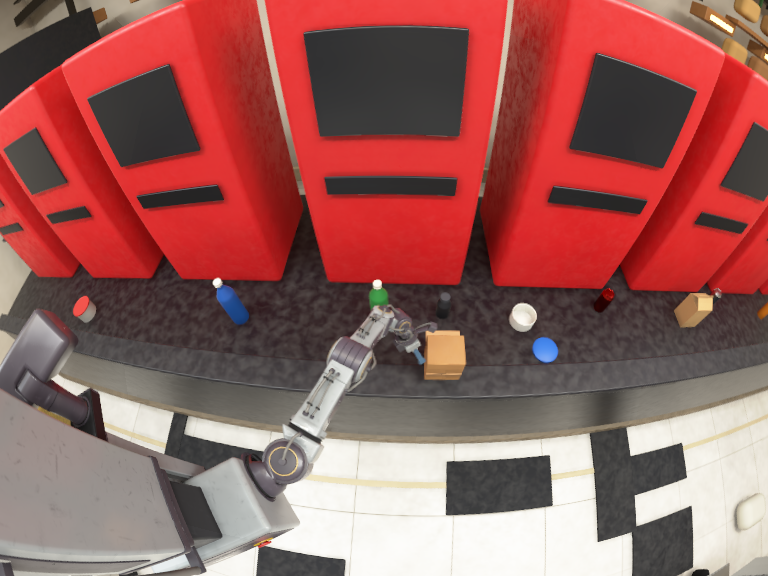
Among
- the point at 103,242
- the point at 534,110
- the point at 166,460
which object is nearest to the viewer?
the point at 166,460

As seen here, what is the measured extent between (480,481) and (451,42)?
215.3 cm

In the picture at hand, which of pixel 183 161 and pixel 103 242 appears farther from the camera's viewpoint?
pixel 103 242

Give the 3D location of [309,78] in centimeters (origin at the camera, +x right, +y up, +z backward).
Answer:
(-20.6, 57.8, -78.8)

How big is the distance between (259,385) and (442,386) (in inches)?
27.96

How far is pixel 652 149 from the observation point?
2.657 feet

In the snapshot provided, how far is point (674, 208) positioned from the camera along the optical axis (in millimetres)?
1074

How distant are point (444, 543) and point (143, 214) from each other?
93.04 inches

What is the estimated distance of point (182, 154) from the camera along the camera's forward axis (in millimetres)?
981

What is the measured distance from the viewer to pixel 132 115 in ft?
2.665

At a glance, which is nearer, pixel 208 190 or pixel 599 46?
pixel 599 46

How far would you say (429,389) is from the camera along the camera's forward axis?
120.2cm

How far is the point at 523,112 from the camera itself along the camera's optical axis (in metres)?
1.011

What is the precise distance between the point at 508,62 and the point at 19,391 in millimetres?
1668

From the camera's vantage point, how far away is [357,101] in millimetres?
833

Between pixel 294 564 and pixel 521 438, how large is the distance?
1.609m

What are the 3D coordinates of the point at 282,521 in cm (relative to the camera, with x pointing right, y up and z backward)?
(-19.6, -45.1, -52.0)

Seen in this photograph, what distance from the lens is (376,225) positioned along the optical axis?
1.247m

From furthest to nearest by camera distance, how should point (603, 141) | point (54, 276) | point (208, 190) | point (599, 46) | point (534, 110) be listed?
point (54, 276) → point (208, 190) → point (534, 110) → point (603, 141) → point (599, 46)

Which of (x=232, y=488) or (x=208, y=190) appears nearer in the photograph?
(x=232, y=488)

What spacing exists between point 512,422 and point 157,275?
7.047 feet

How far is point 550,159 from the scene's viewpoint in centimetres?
94.2

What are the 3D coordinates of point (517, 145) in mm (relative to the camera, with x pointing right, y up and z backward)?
(499, 533, -1113)
